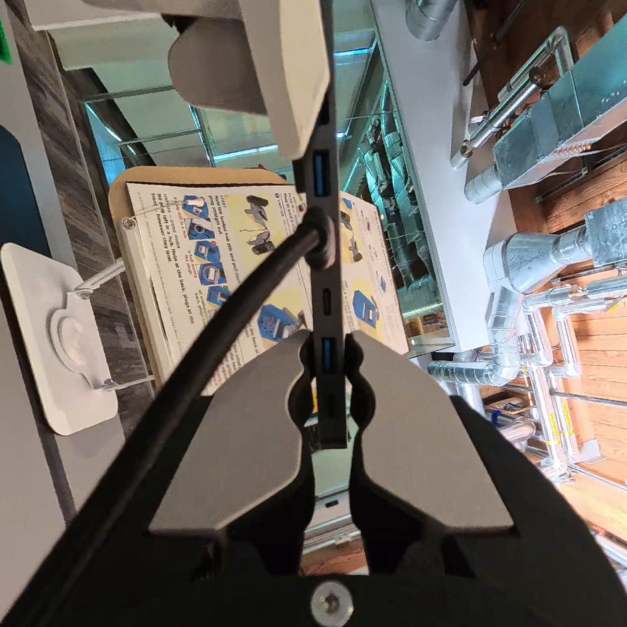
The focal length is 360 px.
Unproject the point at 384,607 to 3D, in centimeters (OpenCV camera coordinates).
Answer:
(1.0, 4.1, 4.5)

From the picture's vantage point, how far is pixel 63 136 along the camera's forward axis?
8.704 ft

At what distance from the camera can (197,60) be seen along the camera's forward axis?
0.15 m

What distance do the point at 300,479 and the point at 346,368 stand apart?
0.06 m

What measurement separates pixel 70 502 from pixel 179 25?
456 millimetres

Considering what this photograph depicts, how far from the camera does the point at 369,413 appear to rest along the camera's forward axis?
89 mm

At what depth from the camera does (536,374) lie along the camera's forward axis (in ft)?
8.70

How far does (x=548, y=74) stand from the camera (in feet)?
7.62

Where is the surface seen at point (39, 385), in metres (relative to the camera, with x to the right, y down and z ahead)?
(-0.293, 0.083, 0.404)

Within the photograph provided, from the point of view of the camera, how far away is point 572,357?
99.49 inches

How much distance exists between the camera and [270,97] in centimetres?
9.3

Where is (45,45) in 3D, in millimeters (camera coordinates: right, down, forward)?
(-1820, -1803, 2866)

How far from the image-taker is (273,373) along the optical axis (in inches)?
4.08

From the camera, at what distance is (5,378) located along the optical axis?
0.37 meters

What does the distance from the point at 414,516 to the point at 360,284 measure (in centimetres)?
52.0

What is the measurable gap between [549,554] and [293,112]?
0.11 meters
